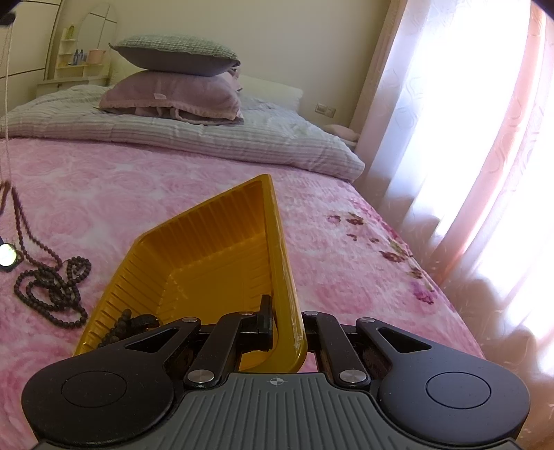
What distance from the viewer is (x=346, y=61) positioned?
1.736 metres

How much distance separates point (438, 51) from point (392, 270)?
1.488m

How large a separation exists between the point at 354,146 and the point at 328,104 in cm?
53.1

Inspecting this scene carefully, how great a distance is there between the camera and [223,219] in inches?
11.86

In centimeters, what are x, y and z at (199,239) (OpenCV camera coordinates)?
(-10.1, 0.2, 33.0)

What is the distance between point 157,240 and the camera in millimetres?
330

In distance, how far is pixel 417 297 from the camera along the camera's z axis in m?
0.416

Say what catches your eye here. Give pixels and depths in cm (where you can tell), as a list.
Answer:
- pink blanket (156,180): 55.5 cm
- yellow tray (222,249): 32.1 cm
- dark bead necklace (52,284)
- small shiny pendant (7,258)

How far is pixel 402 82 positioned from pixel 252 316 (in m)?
1.884

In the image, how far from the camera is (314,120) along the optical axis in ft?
6.750

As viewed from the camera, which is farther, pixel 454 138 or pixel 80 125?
pixel 454 138

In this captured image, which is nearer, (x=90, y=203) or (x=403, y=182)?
(x=90, y=203)

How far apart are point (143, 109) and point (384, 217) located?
52.69 inches

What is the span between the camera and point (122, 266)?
0.252 meters

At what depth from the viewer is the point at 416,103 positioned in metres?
1.250

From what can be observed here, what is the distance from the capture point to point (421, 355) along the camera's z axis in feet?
0.203

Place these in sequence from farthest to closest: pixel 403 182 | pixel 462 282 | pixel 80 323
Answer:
pixel 403 182
pixel 462 282
pixel 80 323

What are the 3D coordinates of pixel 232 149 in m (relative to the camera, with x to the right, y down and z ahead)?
(-0.136, -0.273, 0.750)
